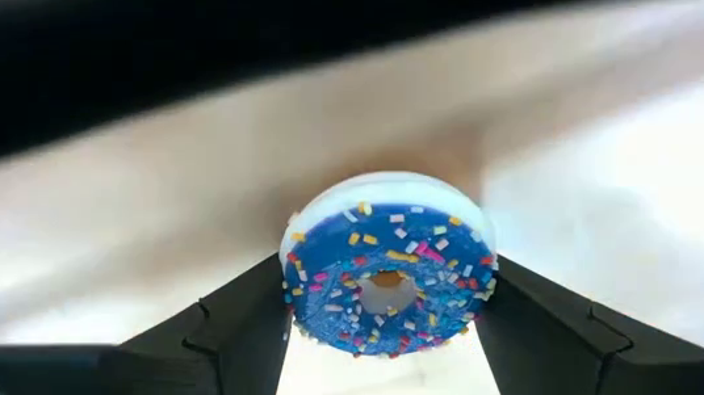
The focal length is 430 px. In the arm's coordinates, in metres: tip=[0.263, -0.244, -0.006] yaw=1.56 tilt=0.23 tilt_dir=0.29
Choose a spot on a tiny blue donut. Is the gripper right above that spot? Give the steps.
Tiny blue donut: pixel (388, 256)
Where the gripper would land: (385, 270)
Error right in the picture: about -0.002 m
Error up in the picture: about 0.019 m
Picture right, in the arm's axes = (cos(yaw), sin(yaw)) = (cos(1.56), sin(1.56)) = (0.011, 1.000)
Picture up, in the arm's axes = (-sin(yaw), cos(yaw)) = (-1.000, 0.011)
Move = error right * picture right + error up * picture up = -0.002 * (0.011, 1.000) + 0.019 * (-1.000, 0.011) = (-0.019, -0.002) m
Goal = tip + move = (0.263, -0.244) + (-0.019, -0.002) = (0.244, -0.246) m
Distance to move = sqrt((-0.019)^2 + (-0.002)^2) = 0.019 m
Lined up (within 0.02 m)? 0.019 < 0.02, so yes
